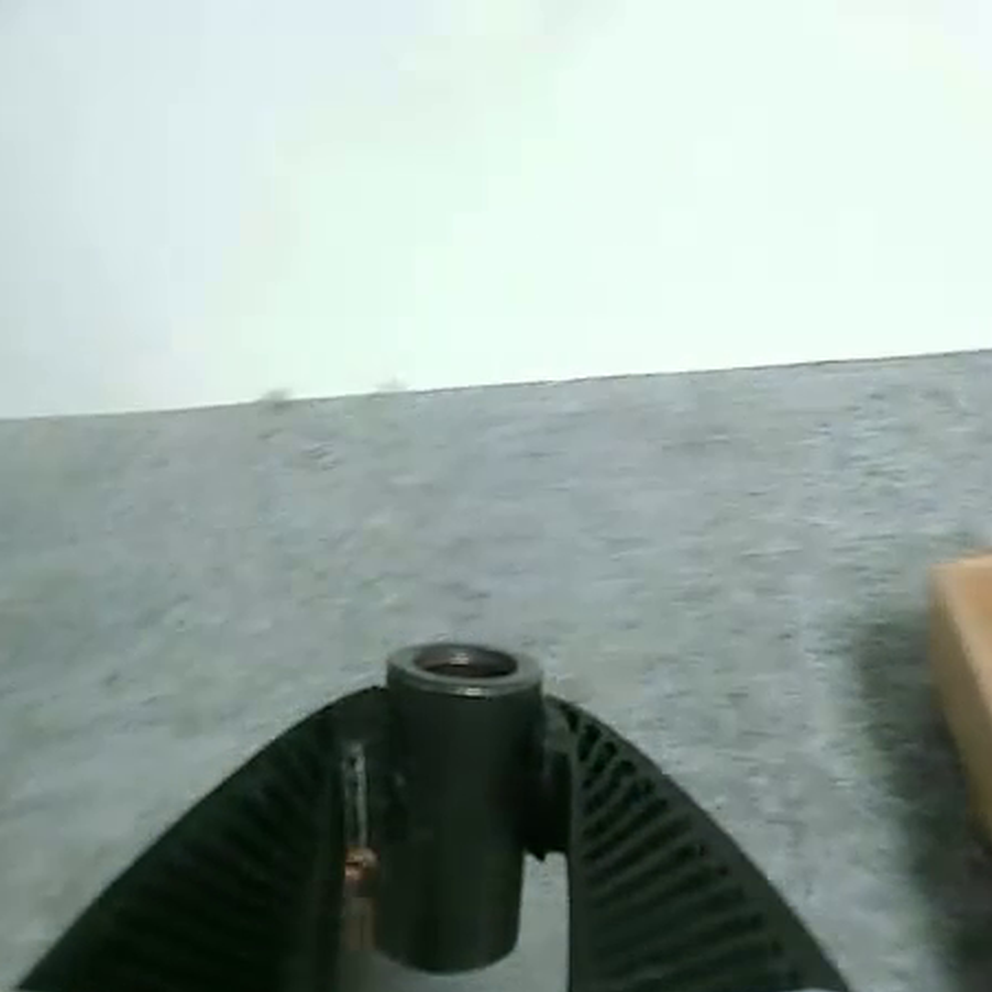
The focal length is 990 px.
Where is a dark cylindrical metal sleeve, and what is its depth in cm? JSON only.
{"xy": [454, 825], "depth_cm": 11.6}
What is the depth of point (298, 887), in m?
0.091
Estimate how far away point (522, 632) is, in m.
0.316
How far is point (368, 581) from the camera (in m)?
0.353
